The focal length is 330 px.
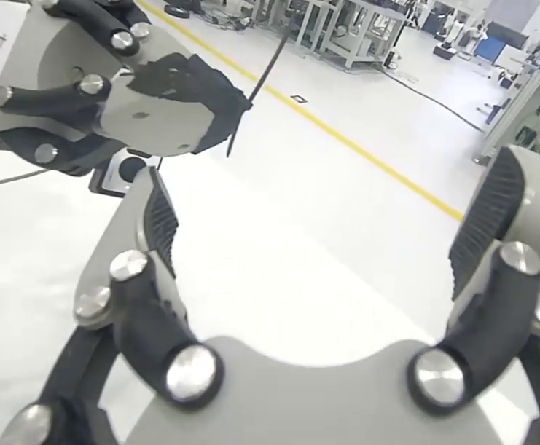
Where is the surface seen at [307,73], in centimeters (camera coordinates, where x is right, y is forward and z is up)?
(38.8, 309.0, 153.1)

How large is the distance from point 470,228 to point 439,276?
1742 millimetres

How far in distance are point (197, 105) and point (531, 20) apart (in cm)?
688.5

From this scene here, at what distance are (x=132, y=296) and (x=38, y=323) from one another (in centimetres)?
31.3

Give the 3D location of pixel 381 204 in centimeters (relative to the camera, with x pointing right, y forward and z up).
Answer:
(67.5, 190.5, 11.5)

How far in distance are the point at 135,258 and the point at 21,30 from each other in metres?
0.12

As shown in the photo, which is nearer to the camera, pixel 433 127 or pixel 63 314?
pixel 63 314

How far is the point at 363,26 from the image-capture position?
325.3cm

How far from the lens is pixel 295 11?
3.60 metres

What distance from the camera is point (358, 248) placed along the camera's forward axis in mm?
1596

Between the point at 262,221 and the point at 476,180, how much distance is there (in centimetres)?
262.9

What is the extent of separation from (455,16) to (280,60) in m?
4.03

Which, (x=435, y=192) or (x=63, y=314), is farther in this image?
(x=435, y=192)

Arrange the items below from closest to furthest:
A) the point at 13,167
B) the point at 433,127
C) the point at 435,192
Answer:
the point at 13,167 → the point at 435,192 → the point at 433,127

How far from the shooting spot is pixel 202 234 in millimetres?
455

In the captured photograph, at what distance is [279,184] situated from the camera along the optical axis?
5.807 feet

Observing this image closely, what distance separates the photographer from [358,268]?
151.9 cm

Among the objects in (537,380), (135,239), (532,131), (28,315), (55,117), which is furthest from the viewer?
(532,131)

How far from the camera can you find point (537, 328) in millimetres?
69

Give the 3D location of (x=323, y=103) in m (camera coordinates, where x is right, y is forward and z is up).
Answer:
(0.467, 2.665, 1.040)

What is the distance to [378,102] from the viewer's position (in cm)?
308.4

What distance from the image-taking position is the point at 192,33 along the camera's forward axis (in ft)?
9.68
